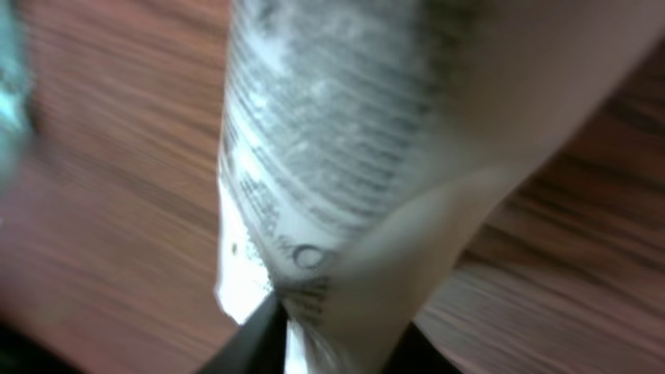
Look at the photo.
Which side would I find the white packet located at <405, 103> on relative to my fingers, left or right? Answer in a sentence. To bring the tool in line with the white packet located at <405, 103>, nudge it right.
